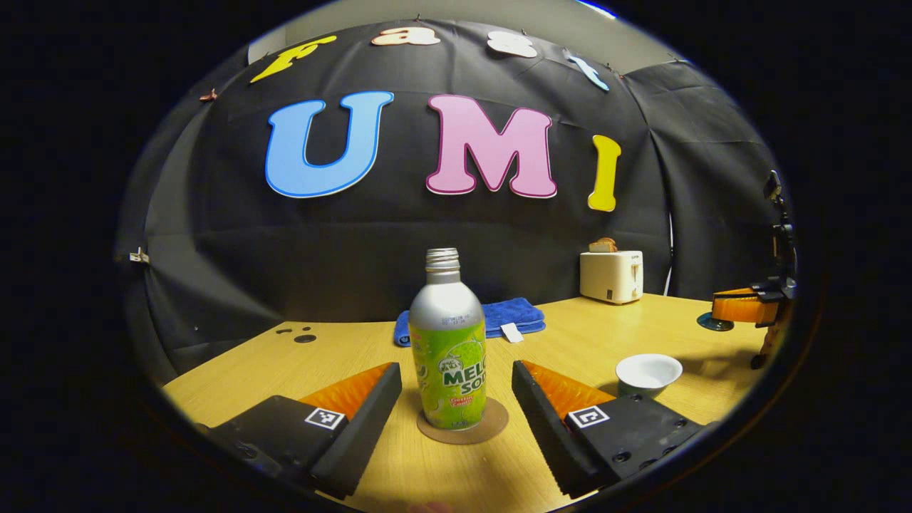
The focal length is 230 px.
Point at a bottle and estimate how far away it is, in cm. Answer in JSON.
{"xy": [444, 312], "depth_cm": 13.8}
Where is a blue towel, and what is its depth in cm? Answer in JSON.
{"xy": [514, 311], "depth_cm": 48.2}
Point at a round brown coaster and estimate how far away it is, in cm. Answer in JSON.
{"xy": [482, 432], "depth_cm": 15.1}
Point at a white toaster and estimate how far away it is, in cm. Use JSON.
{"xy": [609, 269], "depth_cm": 50.3}
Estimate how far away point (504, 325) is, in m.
0.421
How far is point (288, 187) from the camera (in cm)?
35.7
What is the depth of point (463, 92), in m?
0.396
